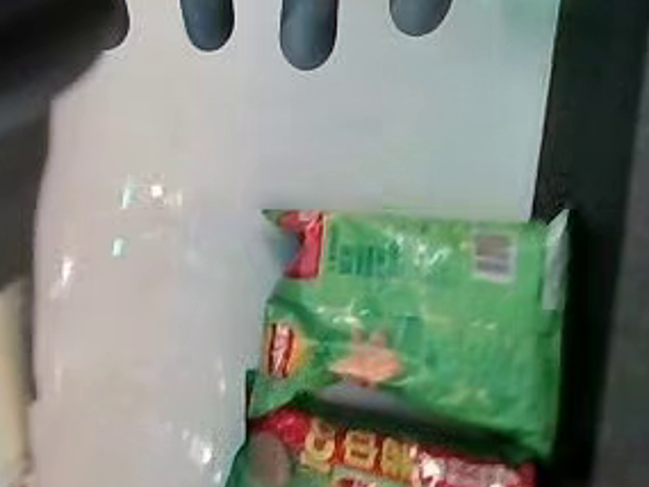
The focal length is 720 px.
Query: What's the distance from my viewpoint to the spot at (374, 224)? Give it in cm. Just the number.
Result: 49.3
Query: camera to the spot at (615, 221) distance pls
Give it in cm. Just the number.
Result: 45.9
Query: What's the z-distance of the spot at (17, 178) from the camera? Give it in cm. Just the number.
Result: 5.9
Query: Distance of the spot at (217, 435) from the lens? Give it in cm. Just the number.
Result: 49.8
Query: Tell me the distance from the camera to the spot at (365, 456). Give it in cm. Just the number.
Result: 46.7
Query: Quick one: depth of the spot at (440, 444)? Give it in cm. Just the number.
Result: 47.7
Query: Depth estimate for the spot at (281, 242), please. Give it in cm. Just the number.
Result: 51.3
